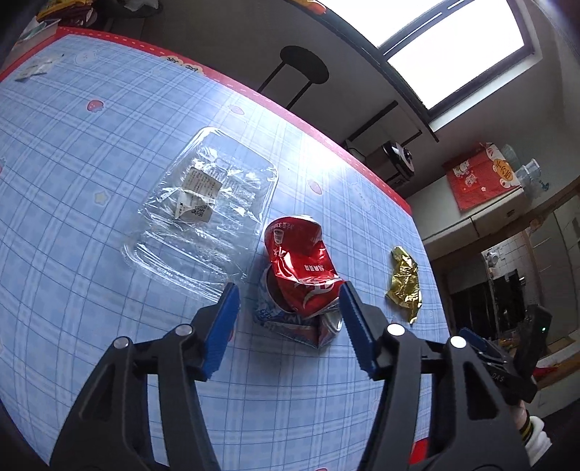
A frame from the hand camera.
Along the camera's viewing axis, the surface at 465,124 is 1132mm out.
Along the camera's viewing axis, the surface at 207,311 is 87mm out.
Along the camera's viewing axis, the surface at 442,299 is 2540mm out.
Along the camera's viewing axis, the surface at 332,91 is 1057mm out.
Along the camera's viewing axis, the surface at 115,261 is 143mm out.
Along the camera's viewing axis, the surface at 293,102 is 893mm out.
